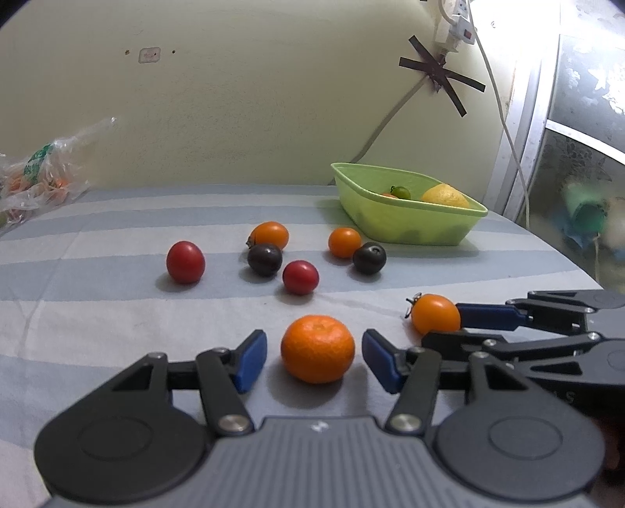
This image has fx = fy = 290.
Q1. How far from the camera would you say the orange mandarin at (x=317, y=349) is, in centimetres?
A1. It's 13.2 centimetres away.

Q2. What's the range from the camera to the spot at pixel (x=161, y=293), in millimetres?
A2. I'd estimate 193 millimetres.

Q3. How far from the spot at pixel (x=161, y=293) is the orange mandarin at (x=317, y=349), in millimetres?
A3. Estimated: 133 millimetres.

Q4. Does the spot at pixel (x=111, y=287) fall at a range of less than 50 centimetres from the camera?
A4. Yes.

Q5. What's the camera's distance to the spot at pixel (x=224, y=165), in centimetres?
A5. 44.2 centimetres.

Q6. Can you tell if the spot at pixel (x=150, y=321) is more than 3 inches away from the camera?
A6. Yes.

